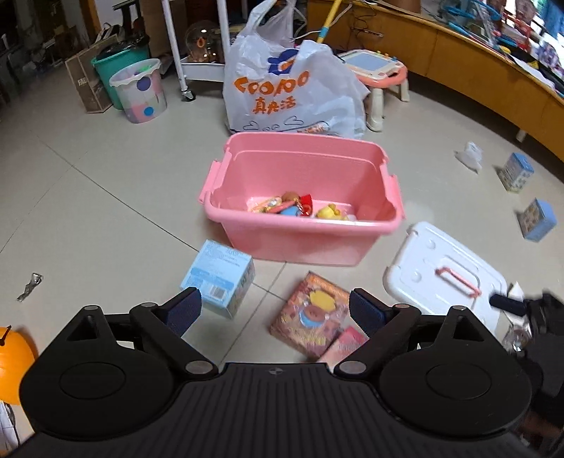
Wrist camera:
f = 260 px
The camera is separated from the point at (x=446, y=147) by 0.66 m.
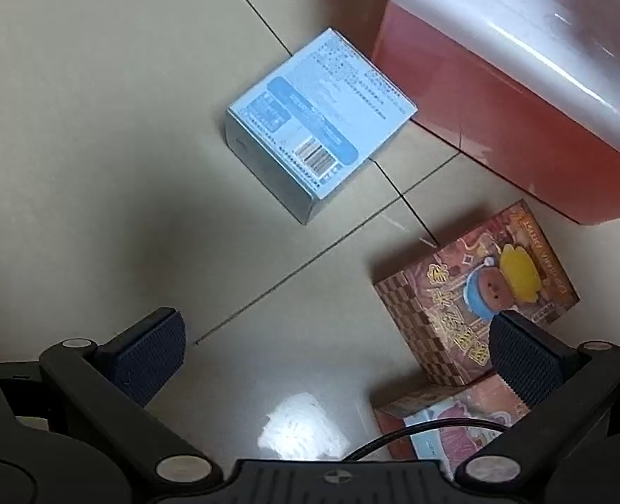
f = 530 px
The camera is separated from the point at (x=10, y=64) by 0.37 m.
